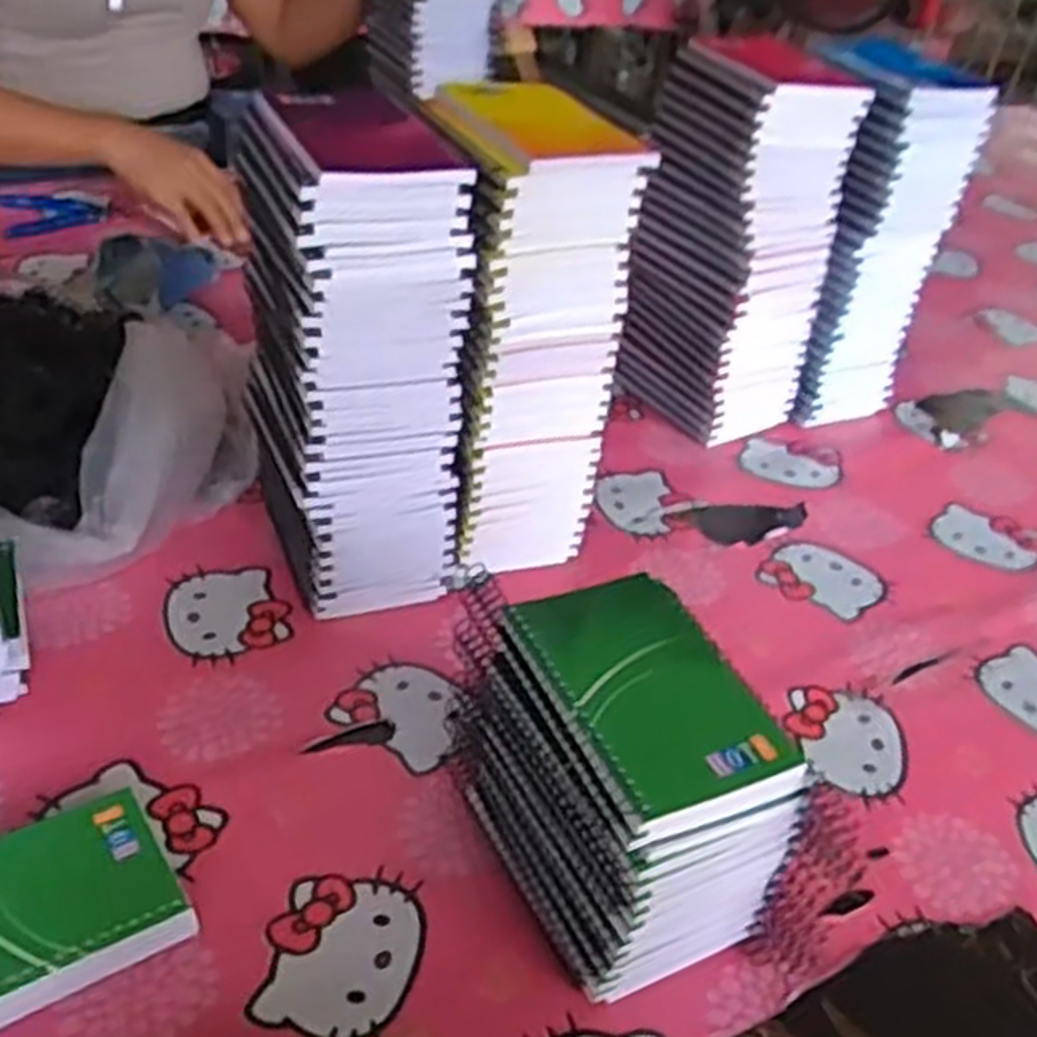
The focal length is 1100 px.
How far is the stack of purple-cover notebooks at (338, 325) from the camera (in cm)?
66.0
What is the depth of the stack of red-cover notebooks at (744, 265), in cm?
85.9
